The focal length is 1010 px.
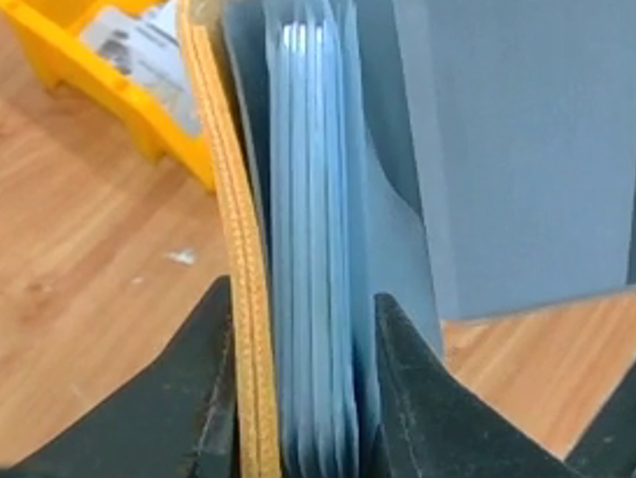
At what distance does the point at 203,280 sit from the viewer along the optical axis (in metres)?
0.557

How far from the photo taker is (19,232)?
580mm

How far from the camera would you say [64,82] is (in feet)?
2.044

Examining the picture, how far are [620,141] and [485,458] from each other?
8.6 cm

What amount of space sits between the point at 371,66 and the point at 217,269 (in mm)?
424

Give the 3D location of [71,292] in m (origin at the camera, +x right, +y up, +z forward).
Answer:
(-0.137, -0.029, 0.561)

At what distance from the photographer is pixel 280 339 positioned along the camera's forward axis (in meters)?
0.110

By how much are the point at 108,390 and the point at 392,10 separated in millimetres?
430

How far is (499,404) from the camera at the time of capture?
0.514 m

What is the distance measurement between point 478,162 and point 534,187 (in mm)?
12

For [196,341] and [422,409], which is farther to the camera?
[196,341]

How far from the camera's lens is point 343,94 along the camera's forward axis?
12.2cm

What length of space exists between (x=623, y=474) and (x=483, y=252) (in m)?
0.357

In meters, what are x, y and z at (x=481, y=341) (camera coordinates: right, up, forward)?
(0.085, -0.053, 0.529)

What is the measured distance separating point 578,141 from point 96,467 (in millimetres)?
101

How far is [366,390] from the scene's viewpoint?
11.5cm

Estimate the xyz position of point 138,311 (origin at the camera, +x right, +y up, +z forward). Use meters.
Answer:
(-0.098, -0.039, 0.553)

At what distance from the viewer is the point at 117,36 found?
621mm

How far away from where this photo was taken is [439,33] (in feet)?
0.459
